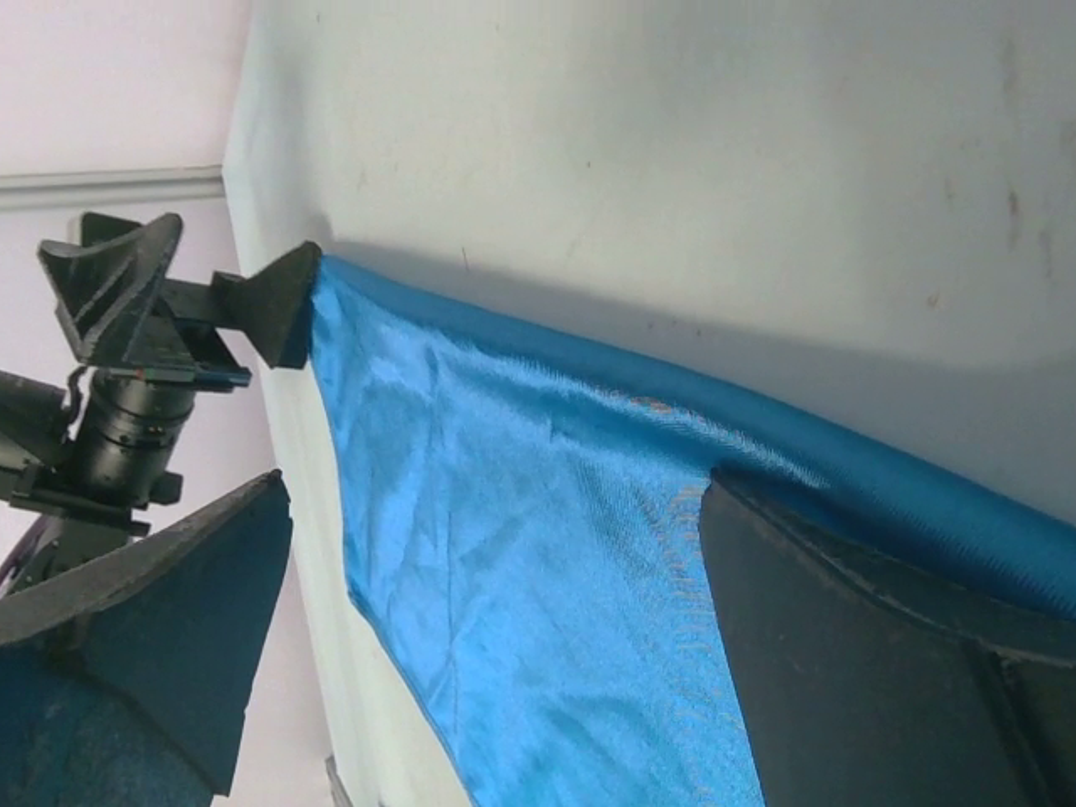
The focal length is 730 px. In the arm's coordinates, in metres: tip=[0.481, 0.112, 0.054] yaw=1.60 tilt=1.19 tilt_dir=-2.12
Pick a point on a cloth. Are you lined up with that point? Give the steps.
Cloth: pixel (528, 441)
Where the gripper would land, going straight down: (647, 453)
Offset right in the image ~ -0.059 m
Offset up in the image ~ -0.020 m
Image right, in the arm's axes = (cos(yaw), sin(yaw)) = (cos(1.60), sin(1.60)) = (-0.029, 1.000)
Image up, in the arm's axes = (-sin(yaw), cos(yaw)) = (-1.000, -0.029)
Move = offset right * image right + offset up * image up = -0.059 * (-0.029, 1.000) + (-0.020) * (-1.000, -0.029) = (0.022, -0.058) m
Target = tip + move = (0.481, 0.112) + (0.022, -0.058) = (0.503, 0.054) m
Distance to move = sqrt(0.022**2 + (-0.058)**2) = 0.062 m
Lined up (within 0.02 m)? 0.062 >= 0.02, so no
